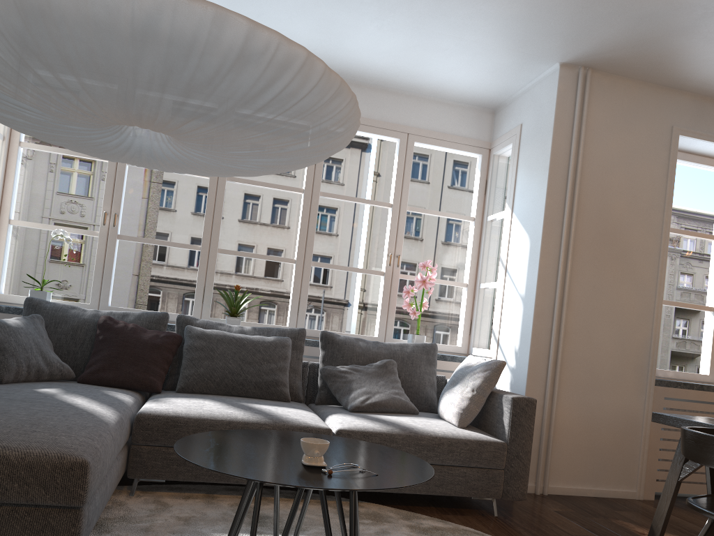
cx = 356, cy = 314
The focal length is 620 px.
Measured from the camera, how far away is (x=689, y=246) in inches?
2096

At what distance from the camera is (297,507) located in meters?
1.85

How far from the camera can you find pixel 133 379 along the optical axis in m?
3.43

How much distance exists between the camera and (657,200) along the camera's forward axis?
4.19m

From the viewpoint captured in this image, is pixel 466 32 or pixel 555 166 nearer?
pixel 466 32

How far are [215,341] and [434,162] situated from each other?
5346 cm

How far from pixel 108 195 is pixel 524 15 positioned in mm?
2920

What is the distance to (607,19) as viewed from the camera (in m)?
3.45

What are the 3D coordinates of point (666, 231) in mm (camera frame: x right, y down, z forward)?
(2106, -564, 4190)

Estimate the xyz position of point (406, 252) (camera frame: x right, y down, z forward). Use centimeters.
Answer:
(438, -553, 5492)

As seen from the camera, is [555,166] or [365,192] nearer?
[555,166]

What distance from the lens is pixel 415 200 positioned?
54983mm

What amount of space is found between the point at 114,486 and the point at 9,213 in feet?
8.20

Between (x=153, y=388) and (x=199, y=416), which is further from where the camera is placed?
(x=153, y=388)

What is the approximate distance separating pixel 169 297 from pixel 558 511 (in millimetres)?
58191

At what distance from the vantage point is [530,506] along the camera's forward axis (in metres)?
3.61

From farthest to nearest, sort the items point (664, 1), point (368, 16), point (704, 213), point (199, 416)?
point (704, 213)
point (368, 16)
point (664, 1)
point (199, 416)

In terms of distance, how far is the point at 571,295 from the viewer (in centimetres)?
403

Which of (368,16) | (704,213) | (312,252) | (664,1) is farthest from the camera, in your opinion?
(704,213)

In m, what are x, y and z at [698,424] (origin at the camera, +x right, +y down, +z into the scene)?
(1.47, 0.47, 2.66)

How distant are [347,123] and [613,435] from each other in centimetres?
306

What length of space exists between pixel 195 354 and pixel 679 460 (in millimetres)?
2579

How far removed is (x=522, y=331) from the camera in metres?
4.09
